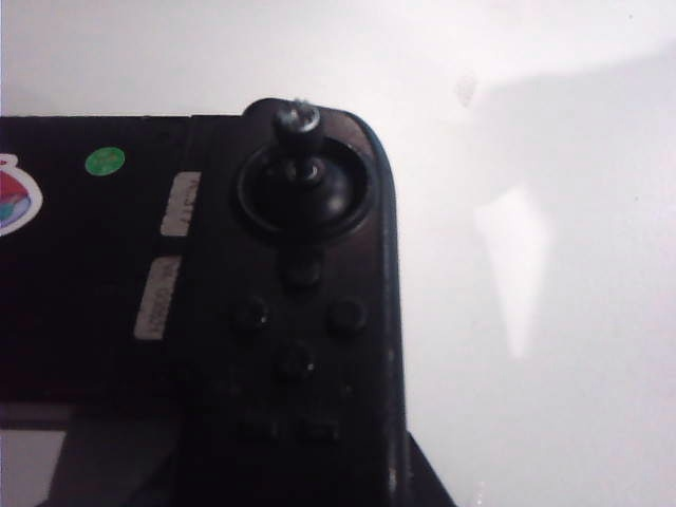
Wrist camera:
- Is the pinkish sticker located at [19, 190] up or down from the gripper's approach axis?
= up
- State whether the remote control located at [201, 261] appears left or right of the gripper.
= left
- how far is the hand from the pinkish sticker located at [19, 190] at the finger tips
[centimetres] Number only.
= 9.2
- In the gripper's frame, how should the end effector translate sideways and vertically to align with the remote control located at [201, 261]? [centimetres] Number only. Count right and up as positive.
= (-2.0, 2.9)
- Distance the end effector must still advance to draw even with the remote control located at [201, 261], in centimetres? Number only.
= 1.9
